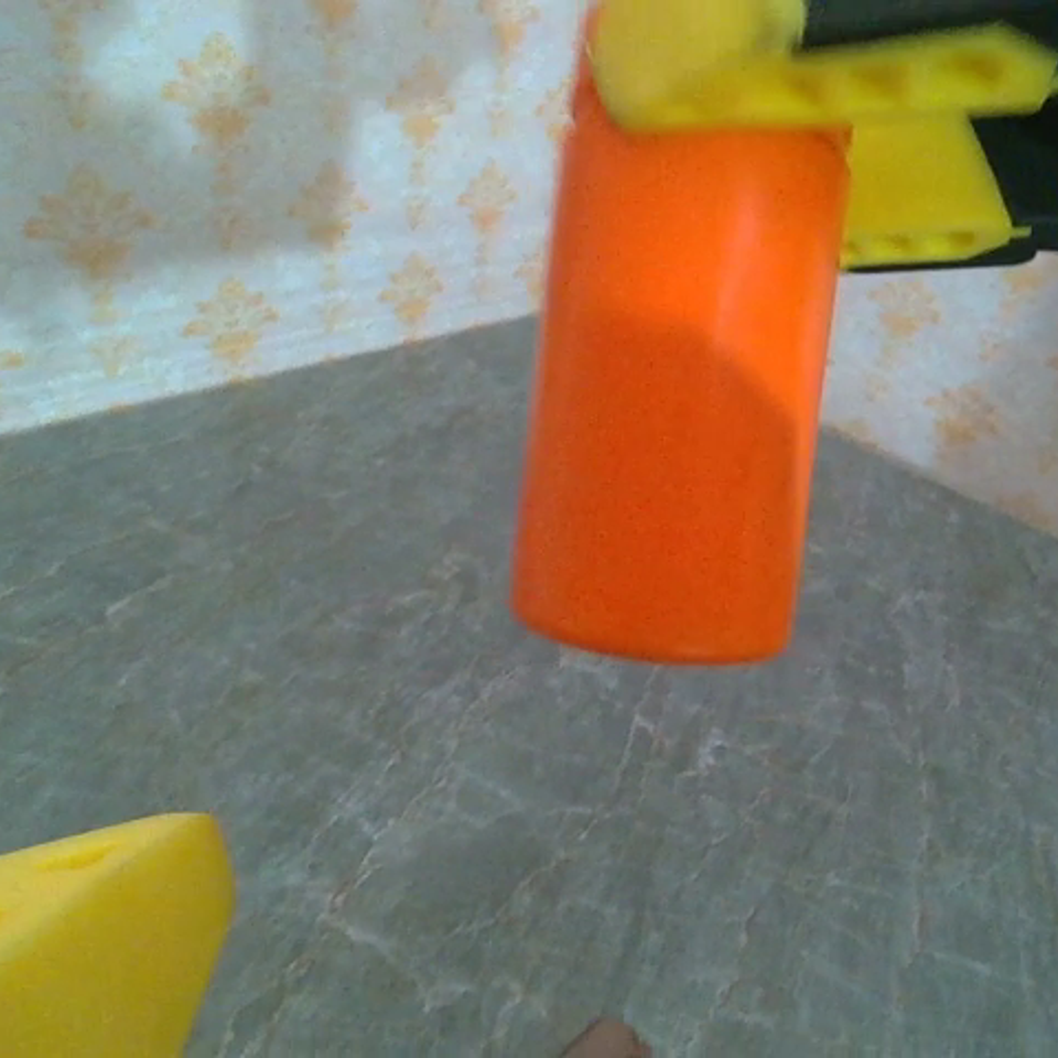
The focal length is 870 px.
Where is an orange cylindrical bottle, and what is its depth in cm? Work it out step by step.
Pixel: (695, 243)
Edge pixels: (645, 657), (710, 130)
Size in the image = √((710 - 645)² + (657 - 130)²) = 531 px
Physical size ≈ 8.1 cm
Distance = focal length · physical size / size in the image = 870 · 8.1 / 531 = 13.3 cm
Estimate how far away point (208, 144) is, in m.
0.457
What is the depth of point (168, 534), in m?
0.392
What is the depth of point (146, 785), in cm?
28.3
